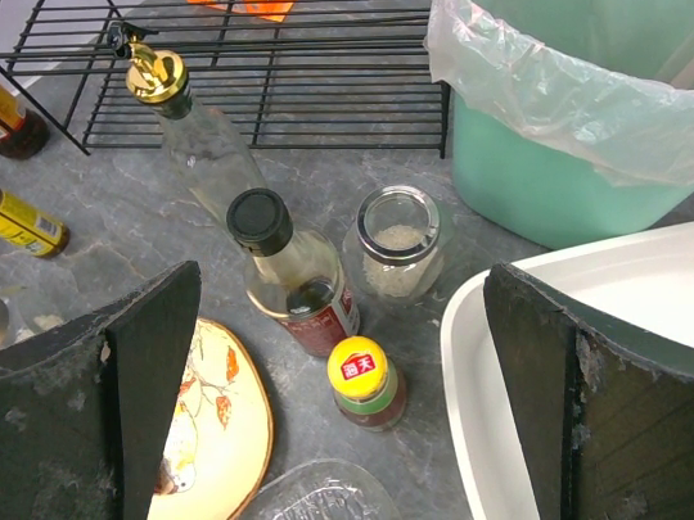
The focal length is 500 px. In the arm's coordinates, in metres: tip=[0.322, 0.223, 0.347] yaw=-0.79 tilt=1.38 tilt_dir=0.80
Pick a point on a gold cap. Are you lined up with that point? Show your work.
Gold cap: at (157, 76)
Spot straight below the gripper: (370, 369)
Offset right in the image: about -0.112 m
Offset up in the image: about 0.152 m
Image right, in the arm's axes = (cos(yaw), sin(yaw)) = (cos(-0.79), sin(-0.79)) = (0.704, -0.710)
Image up, in the arm's axes = (-sin(yaw), cos(yaw)) = (0.710, 0.704)
Move = offset right * image right + offset up * image up = -0.112 * (0.704, -0.710) + 0.152 * (0.710, 0.704) = (0.029, 0.187) m
Target = tip + move = (0.322, 0.223) + (0.029, 0.187) = (0.351, 0.410) m
Length of the move = sqrt(0.029^2 + 0.187^2) = 0.189 m
Lined up (within 0.02 m)? 0.189 >= 0.02, so no
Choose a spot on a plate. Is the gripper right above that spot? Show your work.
Plate: at (665, 281)
Spot straight below the gripper: (370, 369)
Offset right in the image: about 0.262 m
Offset up in the image: about 0.102 m
Image right, in the arm's axes = (cos(yaw), sin(yaw)) = (cos(-0.79), sin(-0.79)) = (0.704, -0.710)
Image up, in the arm's axes = (-sin(yaw), cos(yaw)) = (0.710, 0.704)
Move = offset right * image right + offset up * image up = 0.262 * (0.704, -0.710) + 0.102 * (0.710, 0.704) = (0.257, -0.114) m
Target = tip + move = (0.322, 0.223) + (0.257, -0.114) = (0.579, 0.109) m
Length of the move = sqrt(0.257^2 + (-0.114)^2) = 0.281 m
Lined up (within 0.02 m)? 0.281 >= 0.02, so no
